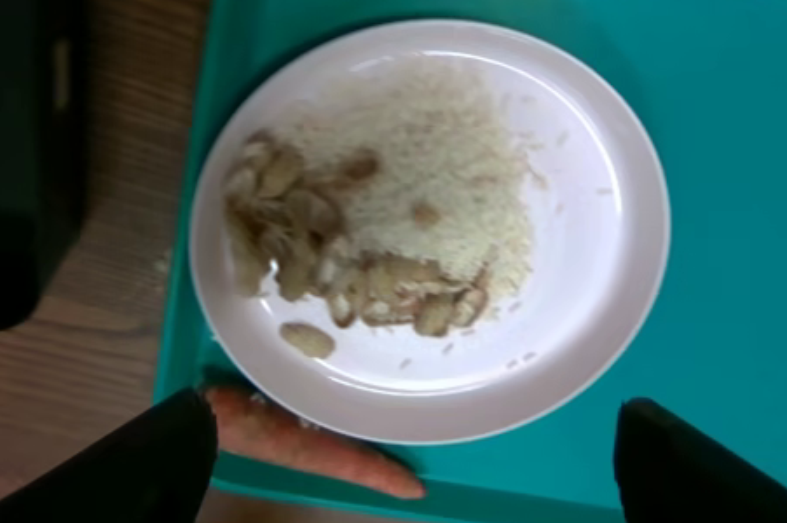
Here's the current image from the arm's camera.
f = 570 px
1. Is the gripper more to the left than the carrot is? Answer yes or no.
no
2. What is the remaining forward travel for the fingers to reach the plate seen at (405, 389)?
5.3 in
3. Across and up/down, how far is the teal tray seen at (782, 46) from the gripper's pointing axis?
right by 5.5 in, then up by 1.5 in
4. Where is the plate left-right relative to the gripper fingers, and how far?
left by 0.2 in
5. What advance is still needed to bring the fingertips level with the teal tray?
6.0 in
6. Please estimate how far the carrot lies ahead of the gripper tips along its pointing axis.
4.6 in
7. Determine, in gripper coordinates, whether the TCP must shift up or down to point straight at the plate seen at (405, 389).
down
